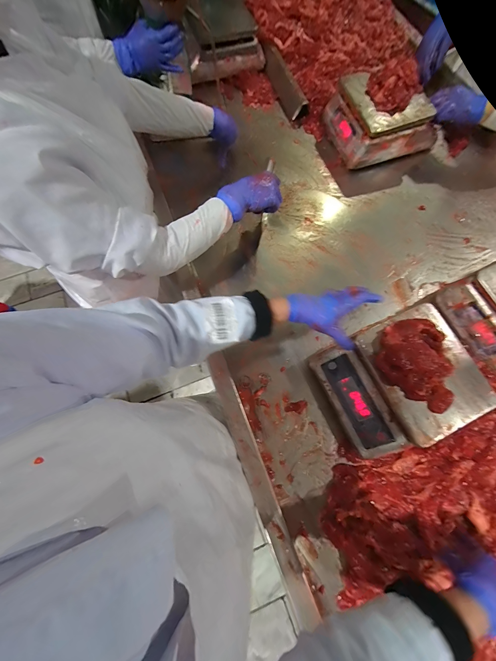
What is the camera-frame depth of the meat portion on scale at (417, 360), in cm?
47.3
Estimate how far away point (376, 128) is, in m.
0.69
